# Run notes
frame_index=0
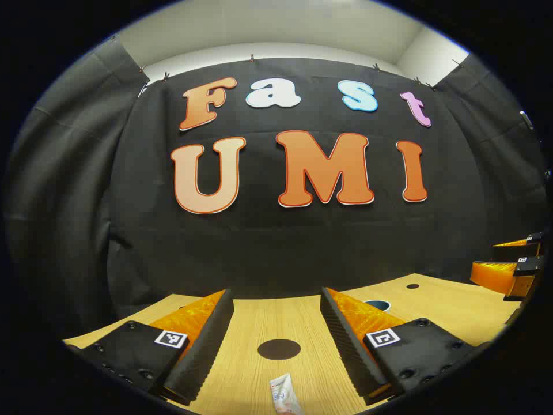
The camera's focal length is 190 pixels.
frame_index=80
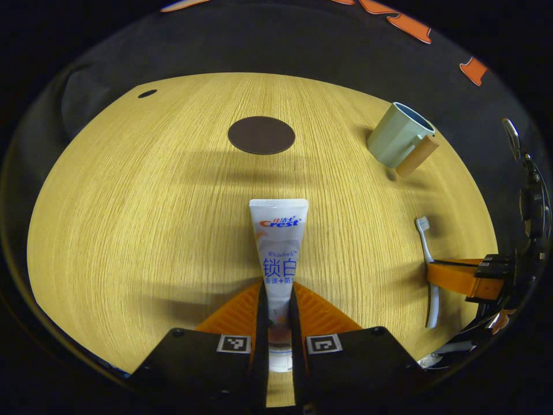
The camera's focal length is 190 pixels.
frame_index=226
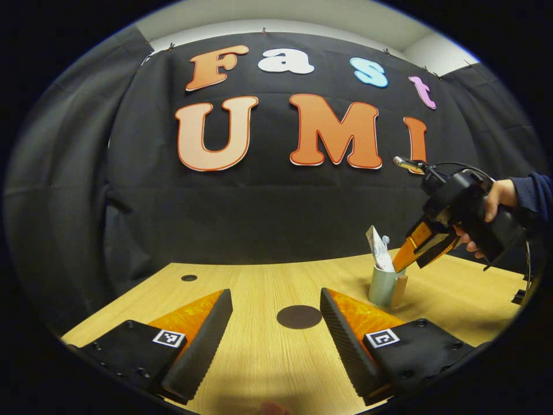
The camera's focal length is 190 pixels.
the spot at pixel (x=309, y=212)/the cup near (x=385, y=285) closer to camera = The cup near (x=385, y=285)
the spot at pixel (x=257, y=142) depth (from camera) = 63.6 centimetres
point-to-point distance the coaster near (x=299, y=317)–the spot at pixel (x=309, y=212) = 44.5 centimetres
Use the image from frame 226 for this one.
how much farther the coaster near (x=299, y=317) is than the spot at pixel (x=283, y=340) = 8.0 centimetres
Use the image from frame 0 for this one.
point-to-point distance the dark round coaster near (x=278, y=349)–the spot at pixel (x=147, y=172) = 79.9 centimetres
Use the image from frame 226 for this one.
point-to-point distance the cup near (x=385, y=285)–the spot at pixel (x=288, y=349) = 26.5 centimetres
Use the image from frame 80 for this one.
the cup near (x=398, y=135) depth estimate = 20.5 centimetres
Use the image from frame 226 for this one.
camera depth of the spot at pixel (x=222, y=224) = 67.0 centimetres
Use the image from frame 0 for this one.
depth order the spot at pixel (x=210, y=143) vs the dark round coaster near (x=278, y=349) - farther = The spot at pixel (x=210, y=143)
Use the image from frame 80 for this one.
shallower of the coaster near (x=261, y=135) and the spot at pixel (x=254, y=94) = The coaster near (x=261, y=135)
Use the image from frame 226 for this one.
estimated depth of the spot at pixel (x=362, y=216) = 71.7 centimetres
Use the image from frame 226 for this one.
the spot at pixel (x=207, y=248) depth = 67.7 centimetres
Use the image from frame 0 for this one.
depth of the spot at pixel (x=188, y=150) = 61.1 centimetres
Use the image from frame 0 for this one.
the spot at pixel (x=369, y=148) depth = 61.8 centimetres
